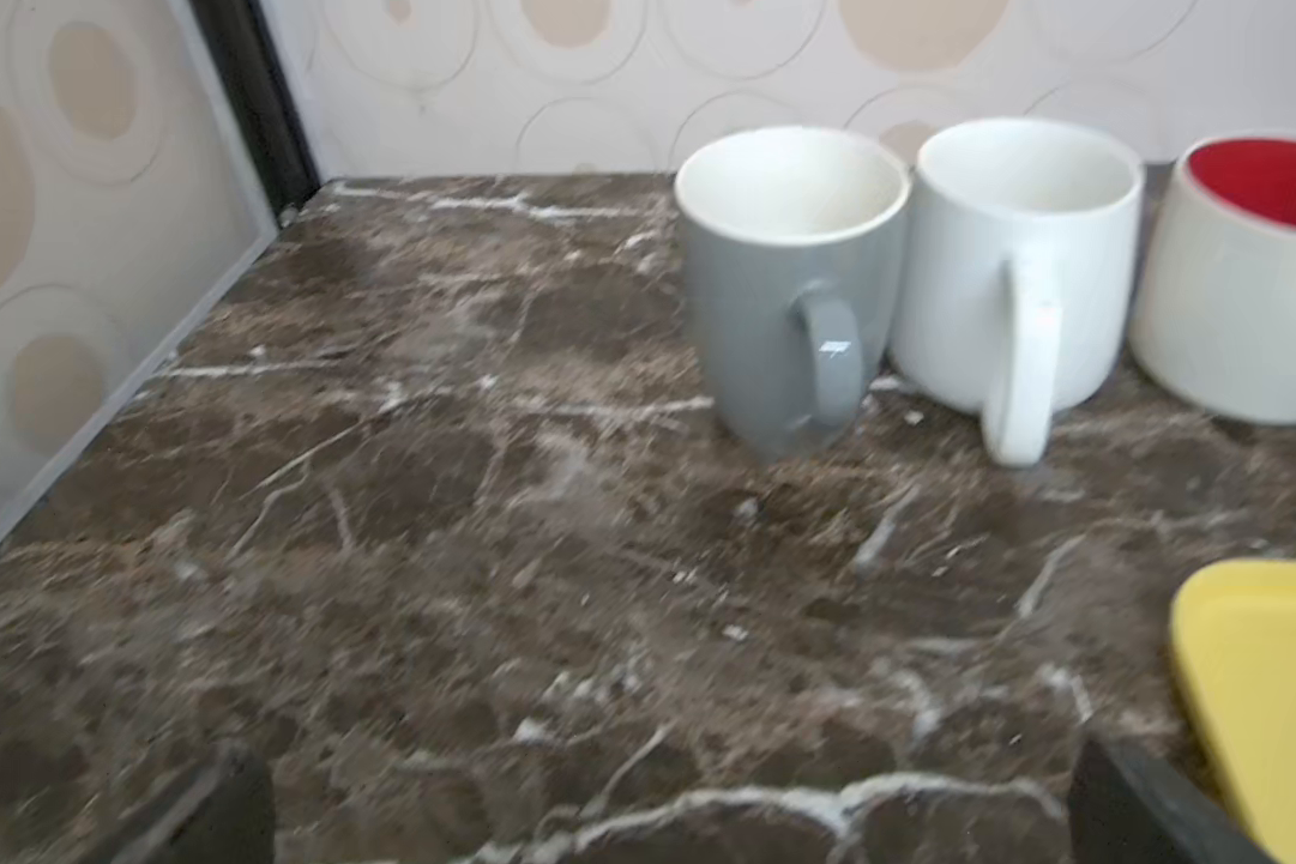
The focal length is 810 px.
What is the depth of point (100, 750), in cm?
24.4
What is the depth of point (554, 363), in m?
0.375
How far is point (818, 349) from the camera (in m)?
0.236
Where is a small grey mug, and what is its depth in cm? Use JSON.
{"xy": [795, 199], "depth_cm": 30.9}
